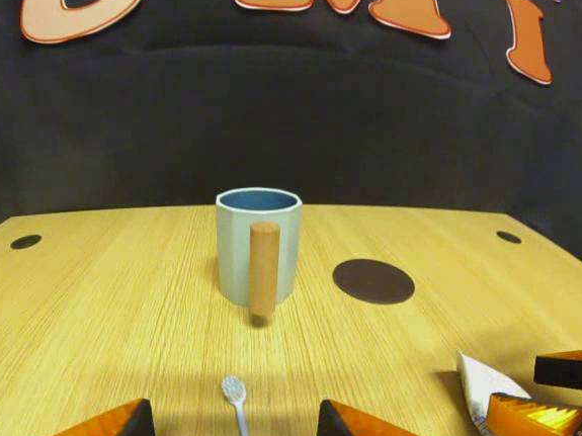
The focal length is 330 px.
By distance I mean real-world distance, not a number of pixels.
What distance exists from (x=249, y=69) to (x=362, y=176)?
0.258m

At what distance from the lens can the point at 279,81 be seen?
1.400 feet

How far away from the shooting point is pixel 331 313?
0.927 feet

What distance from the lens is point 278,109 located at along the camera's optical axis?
448 mm

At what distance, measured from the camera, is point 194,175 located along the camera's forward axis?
1.573 feet

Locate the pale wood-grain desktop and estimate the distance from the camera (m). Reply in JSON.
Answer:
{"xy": [7, 331], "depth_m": 0.202}

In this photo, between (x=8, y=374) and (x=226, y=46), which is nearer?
(x=8, y=374)

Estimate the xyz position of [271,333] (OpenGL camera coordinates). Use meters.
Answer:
(-0.014, -0.107, -0.251)

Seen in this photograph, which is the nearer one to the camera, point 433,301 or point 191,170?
point 433,301

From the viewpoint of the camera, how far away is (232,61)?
40.0 centimetres

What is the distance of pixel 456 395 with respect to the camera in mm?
190

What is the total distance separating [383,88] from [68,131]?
1.594 ft

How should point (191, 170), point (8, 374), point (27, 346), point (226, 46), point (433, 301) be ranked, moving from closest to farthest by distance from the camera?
1. point (8, 374)
2. point (27, 346)
3. point (433, 301)
4. point (226, 46)
5. point (191, 170)

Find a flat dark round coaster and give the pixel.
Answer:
(373,281)

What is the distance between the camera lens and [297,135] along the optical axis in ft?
1.552

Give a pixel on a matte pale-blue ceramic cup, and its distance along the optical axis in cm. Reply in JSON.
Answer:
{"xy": [258, 246], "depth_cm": 23.1}

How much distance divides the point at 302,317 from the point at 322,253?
0.128 meters

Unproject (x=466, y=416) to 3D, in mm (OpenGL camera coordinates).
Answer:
(140, -152, -169)

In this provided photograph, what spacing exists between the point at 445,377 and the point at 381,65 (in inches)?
18.08

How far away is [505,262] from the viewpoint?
408 mm
